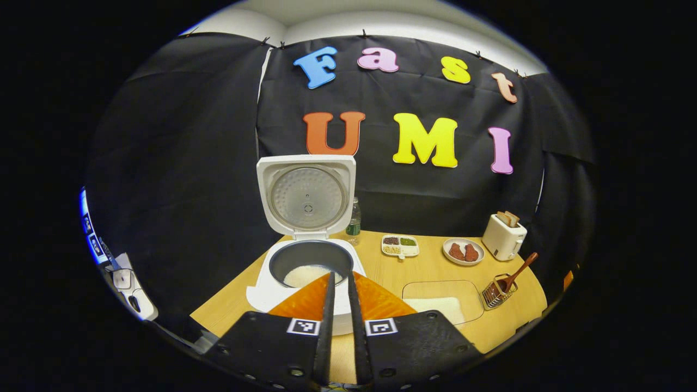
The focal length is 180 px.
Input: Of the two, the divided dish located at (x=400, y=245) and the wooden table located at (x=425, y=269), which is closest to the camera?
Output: the wooden table
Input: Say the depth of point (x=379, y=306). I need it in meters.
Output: 0.081 m
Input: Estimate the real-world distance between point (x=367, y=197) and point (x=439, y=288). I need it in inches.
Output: 22.6 in
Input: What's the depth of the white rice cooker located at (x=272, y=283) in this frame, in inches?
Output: 10.8 in
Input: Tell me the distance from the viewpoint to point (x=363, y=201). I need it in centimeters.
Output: 85.4 cm
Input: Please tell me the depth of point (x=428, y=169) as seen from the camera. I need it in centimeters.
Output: 75.9 cm
